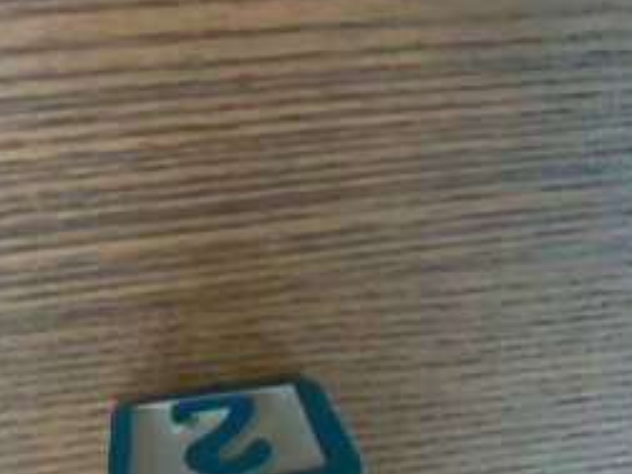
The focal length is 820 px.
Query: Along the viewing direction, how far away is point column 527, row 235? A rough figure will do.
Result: 0.12 meters
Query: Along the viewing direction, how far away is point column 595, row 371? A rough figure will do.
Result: 0.13 meters
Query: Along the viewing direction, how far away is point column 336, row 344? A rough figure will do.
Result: 0.12 meters
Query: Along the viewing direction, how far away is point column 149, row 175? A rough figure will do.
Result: 0.11 meters
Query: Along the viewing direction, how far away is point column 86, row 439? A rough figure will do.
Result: 0.12 meters
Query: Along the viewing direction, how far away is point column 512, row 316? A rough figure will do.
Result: 0.12 meters
